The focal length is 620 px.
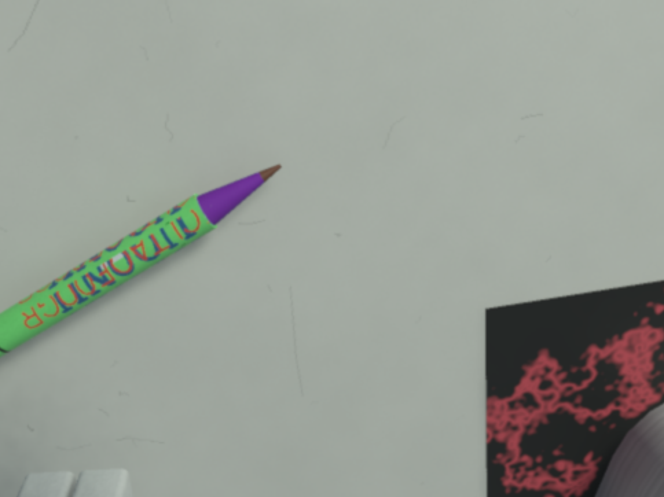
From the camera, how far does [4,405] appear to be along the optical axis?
18.5 cm

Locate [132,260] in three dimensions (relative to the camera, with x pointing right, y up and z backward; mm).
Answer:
(-54, -3, -162)

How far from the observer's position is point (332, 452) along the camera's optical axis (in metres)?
0.212

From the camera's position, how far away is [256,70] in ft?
0.520

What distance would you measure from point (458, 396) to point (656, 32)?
0.122 meters

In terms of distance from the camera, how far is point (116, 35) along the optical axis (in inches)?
5.87

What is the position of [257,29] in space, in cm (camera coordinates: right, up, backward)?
(-1.9, 5.6, -15.5)

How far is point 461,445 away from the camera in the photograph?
0.721 feet

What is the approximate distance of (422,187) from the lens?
0.179 meters

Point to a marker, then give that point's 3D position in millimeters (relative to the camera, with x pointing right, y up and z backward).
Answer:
(54, 302), at (-77, -15, -163)

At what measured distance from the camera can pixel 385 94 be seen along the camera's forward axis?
16.7 centimetres

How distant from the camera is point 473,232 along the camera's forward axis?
188 millimetres
